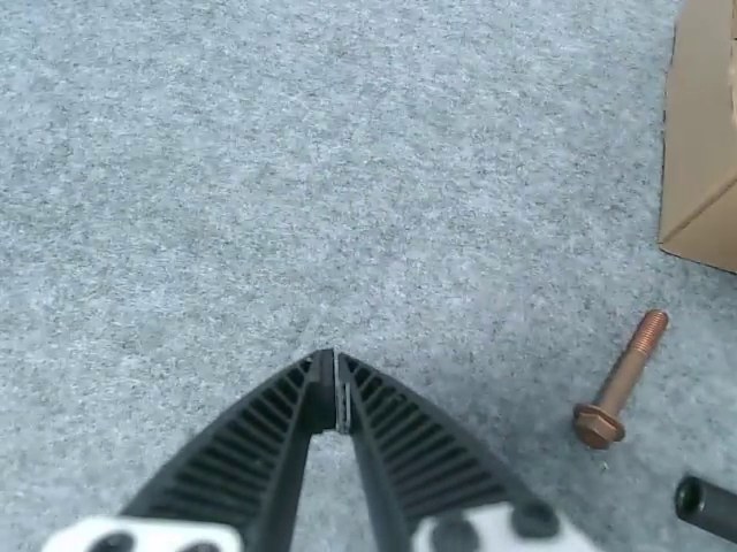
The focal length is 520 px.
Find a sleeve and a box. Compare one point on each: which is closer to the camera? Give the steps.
Sleeve: pixel (704, 507), depth ≈ 19.7 cm
Box: pixel (704, 127), depth ≈ 24.8 cm
Compare the depths: 19.7 < 24.8
Closer: sleeve
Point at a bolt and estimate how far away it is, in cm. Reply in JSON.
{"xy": [618, 378], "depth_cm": 22.4}
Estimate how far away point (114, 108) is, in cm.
27.8
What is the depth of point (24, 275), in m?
0.234
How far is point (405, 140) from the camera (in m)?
0.282
